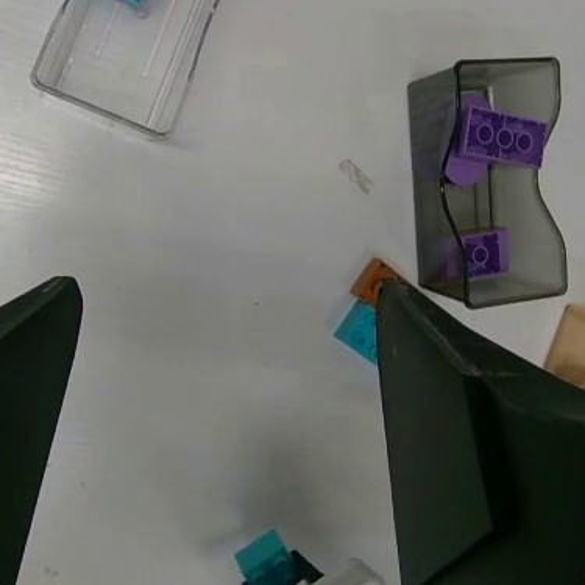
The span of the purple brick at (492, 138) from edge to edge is 3.2 centimeters.
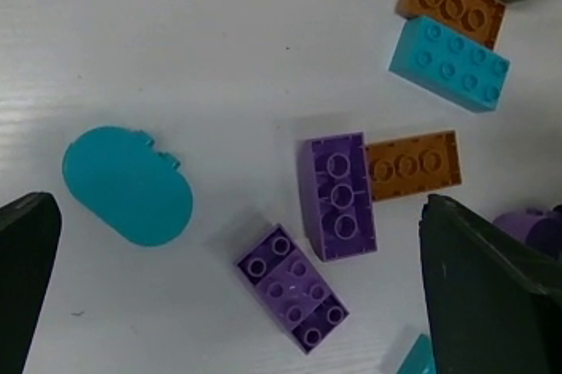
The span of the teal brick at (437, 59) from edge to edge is 3.4 centimeters.
